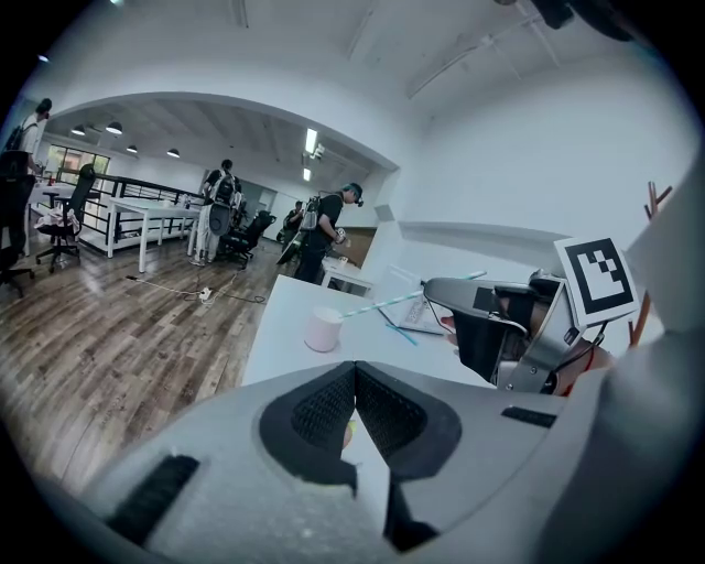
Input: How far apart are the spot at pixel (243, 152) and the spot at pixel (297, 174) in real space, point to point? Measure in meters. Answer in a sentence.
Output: It's about 1.98m.
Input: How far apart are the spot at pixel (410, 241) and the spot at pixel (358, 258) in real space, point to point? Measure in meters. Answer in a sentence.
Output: It's about 1.52m.
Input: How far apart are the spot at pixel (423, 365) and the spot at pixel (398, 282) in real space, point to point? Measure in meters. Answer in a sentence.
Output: It's about 0.39m.
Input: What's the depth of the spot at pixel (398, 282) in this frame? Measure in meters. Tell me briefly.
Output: Close to 0.78m.
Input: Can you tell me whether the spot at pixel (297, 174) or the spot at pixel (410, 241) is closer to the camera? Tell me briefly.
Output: The spot at pixel (410, 241), it seems.
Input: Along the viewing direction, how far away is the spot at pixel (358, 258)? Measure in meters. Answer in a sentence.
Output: The spot at pixel (358, 258) sits about 3.18m away.
